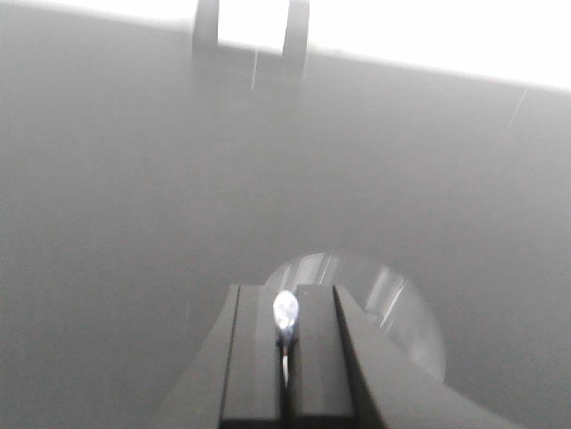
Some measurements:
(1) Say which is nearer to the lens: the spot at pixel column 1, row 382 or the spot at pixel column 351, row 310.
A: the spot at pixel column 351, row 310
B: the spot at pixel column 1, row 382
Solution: A
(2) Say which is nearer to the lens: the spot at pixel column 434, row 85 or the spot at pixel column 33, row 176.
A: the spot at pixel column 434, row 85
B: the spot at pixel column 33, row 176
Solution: B
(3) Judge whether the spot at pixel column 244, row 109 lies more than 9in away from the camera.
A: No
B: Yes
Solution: B
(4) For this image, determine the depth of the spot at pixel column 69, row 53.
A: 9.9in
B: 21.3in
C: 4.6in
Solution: B
